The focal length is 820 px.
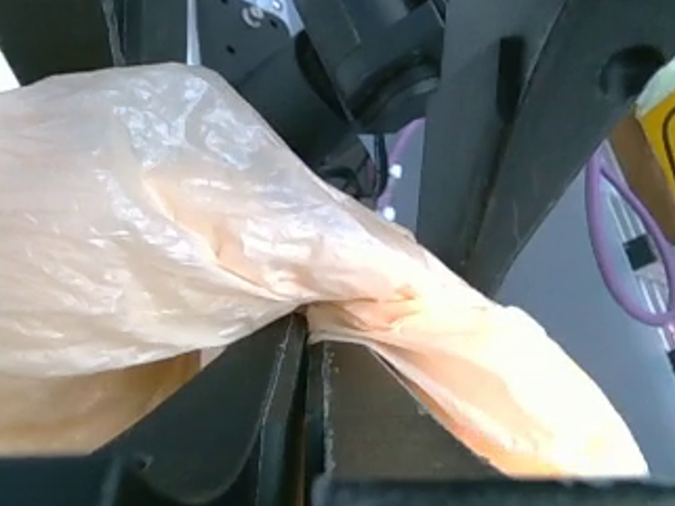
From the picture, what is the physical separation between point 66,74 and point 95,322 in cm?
3.1

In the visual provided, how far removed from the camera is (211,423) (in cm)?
8.5

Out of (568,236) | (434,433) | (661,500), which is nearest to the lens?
(661,500)

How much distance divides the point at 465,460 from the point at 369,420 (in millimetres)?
12

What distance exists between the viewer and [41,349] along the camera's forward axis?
0.098 metres

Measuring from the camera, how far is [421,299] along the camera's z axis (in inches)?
4.61

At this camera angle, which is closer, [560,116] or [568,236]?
[560,116]

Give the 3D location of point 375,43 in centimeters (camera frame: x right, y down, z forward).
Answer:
(1.7, -9.5, 36.3)

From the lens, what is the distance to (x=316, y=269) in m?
0.109

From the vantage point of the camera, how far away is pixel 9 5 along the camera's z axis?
96 mm

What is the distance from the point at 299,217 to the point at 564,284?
23.76 inches

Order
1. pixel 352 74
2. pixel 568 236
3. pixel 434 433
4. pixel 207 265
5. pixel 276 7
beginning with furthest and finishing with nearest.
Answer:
pixel 568 236
pixel 276 7
pixel 352 74
pixel 207 265
pixel 434 433

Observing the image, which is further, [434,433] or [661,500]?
[434,433]

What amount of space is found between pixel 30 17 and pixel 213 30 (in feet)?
1.271

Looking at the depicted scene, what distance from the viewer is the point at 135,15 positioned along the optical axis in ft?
0.352

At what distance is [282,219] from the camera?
0.108 metres

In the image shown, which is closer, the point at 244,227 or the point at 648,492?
the point at 648,492

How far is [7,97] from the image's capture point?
10.0cm

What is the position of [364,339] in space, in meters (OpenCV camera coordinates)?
(0.004, 0.012, 0.117)

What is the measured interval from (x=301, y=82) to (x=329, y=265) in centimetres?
31.8

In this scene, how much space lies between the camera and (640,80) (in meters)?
0.102

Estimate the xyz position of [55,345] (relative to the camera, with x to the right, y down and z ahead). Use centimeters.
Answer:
(-3.3, 1.1, 9.8)

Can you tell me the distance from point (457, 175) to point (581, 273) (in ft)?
2.015
